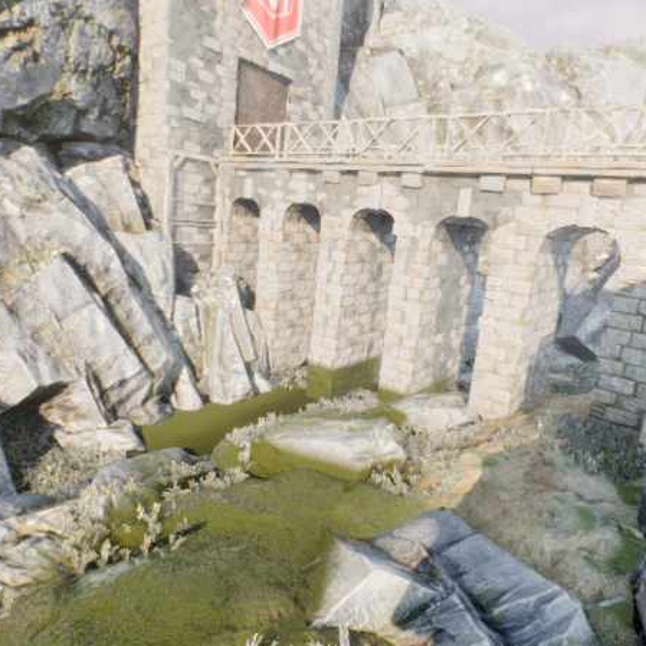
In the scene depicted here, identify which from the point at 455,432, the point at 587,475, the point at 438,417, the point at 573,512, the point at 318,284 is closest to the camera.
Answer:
the point at 573,512

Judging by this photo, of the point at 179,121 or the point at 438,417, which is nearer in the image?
the point at 438,417

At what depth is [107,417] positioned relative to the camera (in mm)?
13163

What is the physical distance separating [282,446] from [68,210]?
9.20 meters

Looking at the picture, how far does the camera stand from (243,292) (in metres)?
18.6

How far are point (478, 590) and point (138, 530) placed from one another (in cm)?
600

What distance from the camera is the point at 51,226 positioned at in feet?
43.2

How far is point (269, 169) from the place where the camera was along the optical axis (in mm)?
16715

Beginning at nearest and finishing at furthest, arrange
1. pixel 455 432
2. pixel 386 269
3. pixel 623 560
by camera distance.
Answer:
pixel 623 560
pixel 455 432
pixel 386 269

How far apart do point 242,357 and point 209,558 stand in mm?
9798

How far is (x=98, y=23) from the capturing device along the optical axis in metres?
15.2

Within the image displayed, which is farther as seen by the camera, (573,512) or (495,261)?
(495,261)

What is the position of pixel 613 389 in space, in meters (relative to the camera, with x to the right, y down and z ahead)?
(6.89, 1.56, 10.53)

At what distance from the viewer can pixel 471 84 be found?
1114 inches

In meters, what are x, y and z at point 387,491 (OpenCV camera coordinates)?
(1.36, 3.46, 9.52)

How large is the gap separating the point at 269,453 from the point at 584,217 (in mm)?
9171

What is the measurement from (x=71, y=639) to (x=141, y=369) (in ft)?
27.4

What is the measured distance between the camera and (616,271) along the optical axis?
73.2 ft

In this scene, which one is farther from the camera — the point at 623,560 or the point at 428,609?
the point at 623,560

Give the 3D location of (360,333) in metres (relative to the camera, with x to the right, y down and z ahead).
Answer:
(1.42, 0.35, 16.85)

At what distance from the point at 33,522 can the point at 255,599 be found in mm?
4731

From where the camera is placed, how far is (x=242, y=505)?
9.09m

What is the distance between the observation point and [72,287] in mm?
12750
